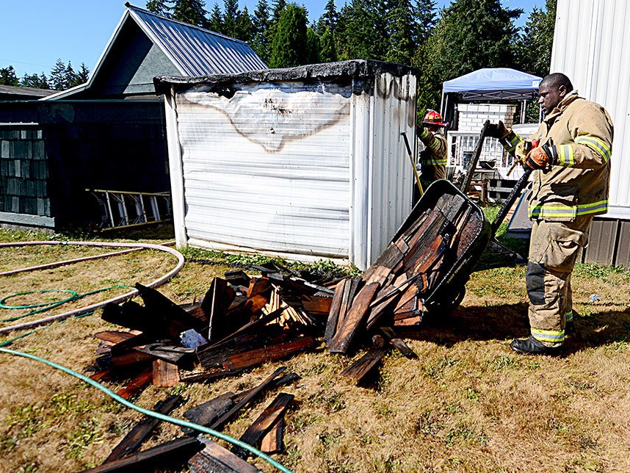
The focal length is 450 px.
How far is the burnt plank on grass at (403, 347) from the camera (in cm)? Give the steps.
Endpoints: (392, 338), (414, 358)
Physical size: about 26.1 cm
Size in pixels = sqrt((414 - 392)^2 + (358 - 338)^2) = 30 px
Depth = focal length * physical size / size in pixels = 450 * 26.1 / 30 = 391.5 cm
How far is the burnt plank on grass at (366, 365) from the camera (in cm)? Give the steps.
Endpoints: (385, 349), (356, 384)
Physical size: about 36.5 cm
Size in pixels = sqrt((385 - 356)^2 + (384 - 349)^2) = 45 px
Depth = focal length * physical size / size in pixels = 450 * 36.5 / 45 = 365.0 cm
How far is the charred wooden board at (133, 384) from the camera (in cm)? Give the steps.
Endpoints: (117, 394), (151, 368)
Physical size: about 32.3 cm
Size in pixels = sqrt((151 - 117)^2 + (394 - 368)^2) = 43 px
Depth = focal length * physical size / size in pixels = 450 * 32.3 / 43 = 338.0 cm
